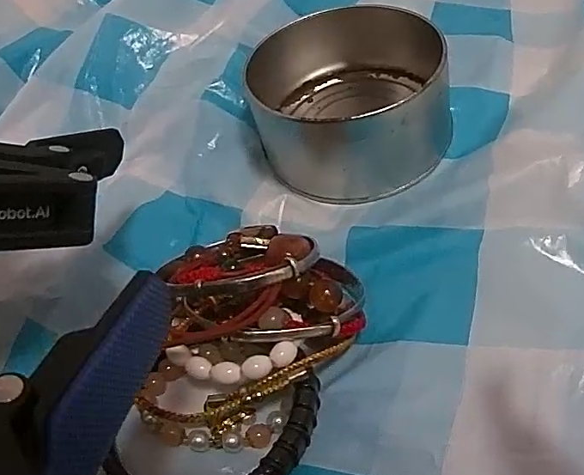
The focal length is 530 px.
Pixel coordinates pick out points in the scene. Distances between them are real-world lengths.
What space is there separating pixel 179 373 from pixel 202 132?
0.145 meters

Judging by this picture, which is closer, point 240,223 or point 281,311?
point 281,311

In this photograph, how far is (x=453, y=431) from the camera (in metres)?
0.156

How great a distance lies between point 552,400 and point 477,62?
0.702ft

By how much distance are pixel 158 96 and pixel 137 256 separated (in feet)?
0.378

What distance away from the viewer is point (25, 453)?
66 millimetres

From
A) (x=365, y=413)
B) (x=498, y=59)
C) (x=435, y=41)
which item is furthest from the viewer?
(x=498, y=59)

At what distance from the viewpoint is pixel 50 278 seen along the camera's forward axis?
214mm

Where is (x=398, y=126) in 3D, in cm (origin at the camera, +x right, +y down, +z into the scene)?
(4.5, -4.7, 21.8)

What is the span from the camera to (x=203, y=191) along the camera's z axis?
0.267 m

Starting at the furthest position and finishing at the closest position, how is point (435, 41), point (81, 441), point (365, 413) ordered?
point (435, 41) > point (365, 413) > point (81, 441)

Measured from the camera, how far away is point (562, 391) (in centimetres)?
15.5

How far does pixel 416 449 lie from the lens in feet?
0.508

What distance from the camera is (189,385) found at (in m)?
0.184

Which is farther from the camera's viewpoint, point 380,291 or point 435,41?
point 435,41

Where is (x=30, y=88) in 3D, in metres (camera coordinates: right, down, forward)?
(-0.185, -0.091, 0.324)

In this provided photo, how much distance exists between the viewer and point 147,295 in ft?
0.351

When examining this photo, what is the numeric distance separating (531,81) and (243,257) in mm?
193

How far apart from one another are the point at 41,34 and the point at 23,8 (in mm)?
38

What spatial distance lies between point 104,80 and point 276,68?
0.122 m

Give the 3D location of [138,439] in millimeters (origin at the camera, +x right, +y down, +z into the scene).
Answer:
(-54, 71, 169)

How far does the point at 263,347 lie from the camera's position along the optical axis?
183 mm
